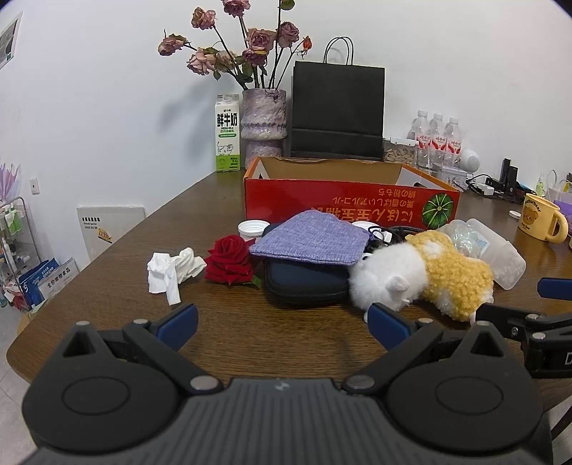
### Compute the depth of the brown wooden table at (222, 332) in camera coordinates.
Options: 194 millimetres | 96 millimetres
194 millimetres

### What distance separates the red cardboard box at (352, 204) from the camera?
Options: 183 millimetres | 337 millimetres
337 millimetres

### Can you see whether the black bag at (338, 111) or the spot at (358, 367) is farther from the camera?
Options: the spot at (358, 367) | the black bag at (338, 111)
the black bag at (338, 111)

